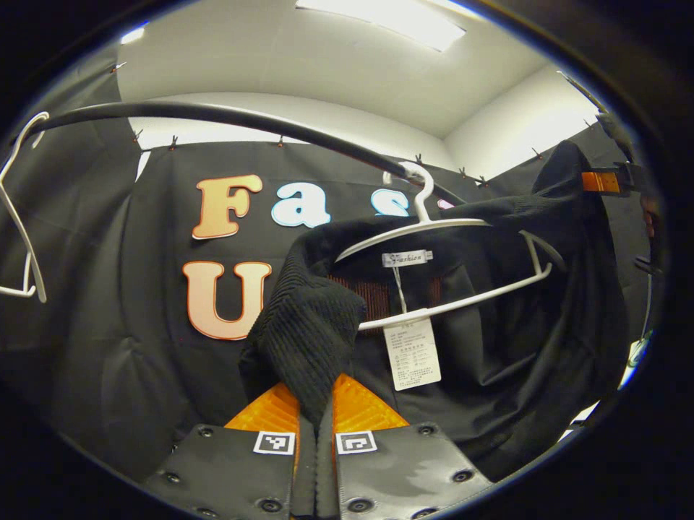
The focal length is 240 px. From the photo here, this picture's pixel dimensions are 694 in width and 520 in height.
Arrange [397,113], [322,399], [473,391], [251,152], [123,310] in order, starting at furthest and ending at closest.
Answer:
[397,113] > [251,152] > [123,310] > [473,391] > [322,399]

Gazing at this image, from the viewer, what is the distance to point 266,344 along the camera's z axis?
117 millimetres

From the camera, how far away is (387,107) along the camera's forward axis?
155.3cm

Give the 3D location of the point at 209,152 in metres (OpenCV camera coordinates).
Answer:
(-0.571, -0.539, 0.762)

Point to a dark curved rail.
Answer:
[216,115]

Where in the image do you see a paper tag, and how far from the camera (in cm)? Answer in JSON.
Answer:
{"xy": [411, 354], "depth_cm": 18.6}

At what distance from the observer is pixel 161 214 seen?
646 mm

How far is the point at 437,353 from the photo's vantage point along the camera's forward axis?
0.189 m

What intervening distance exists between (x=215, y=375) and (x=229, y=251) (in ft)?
1.670

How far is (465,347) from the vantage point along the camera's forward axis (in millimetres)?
183

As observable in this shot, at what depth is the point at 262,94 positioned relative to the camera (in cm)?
119.9

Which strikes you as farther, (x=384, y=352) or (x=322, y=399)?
(x=384, y=352)

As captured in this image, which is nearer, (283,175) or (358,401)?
(358,401)

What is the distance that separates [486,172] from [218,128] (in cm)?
191.0

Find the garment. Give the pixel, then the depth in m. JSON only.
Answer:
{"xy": [306, 332], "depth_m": 0.119}

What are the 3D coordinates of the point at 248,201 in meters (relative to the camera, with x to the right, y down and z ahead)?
(-0.361, -0.249, 0.777)

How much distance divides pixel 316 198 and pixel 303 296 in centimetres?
80.1

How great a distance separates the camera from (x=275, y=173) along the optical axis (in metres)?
0.847

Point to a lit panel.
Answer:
(382, 18)

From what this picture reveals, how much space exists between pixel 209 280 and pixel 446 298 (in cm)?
73.0

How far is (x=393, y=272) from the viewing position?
0.207m
